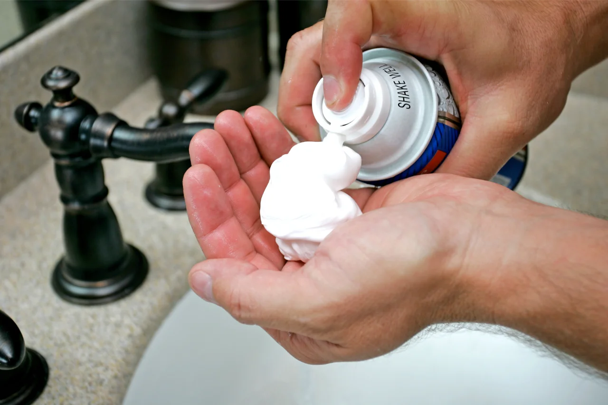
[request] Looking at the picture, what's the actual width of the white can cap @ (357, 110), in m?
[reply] 0.035 m
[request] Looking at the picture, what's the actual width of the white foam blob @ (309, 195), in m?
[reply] 0.044 m
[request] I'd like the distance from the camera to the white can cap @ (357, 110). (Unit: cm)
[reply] 40.7 cm
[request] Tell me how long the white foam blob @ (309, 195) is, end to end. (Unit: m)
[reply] 0.061 m
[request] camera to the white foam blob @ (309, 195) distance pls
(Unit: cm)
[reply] 40.4 cm
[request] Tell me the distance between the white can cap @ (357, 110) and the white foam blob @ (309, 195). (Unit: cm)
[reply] 4.5 cm
